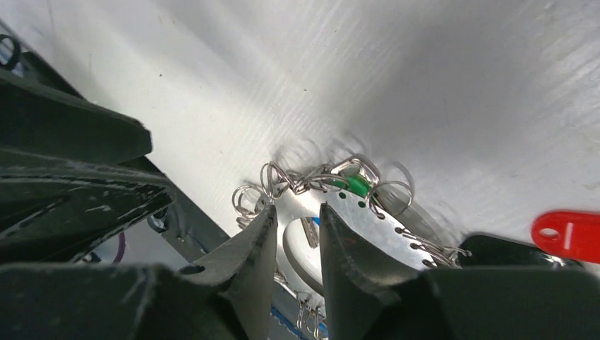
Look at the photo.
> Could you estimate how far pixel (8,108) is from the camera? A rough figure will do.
~10 centimetres
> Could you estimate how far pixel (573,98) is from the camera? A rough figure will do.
~10 centimetres
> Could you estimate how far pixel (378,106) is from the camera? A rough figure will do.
~13 centimetres
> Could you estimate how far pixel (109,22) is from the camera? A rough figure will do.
~20 centimetres
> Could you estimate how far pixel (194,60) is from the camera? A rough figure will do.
~18 centimetres
